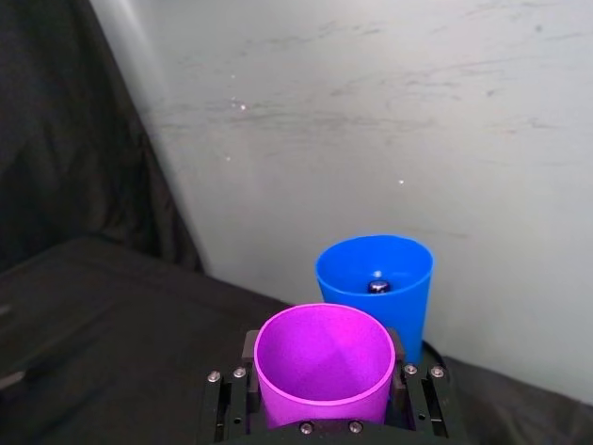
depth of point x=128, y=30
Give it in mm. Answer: Approx. 814 mm
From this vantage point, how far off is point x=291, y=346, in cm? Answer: Approx. 16 cm
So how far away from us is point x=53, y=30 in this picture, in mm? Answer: Approx. 692 mm
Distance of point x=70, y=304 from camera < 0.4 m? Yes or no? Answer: No
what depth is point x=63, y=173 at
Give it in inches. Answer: Approx. 29 in
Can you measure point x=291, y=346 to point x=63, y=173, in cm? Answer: Approx. 75 cm
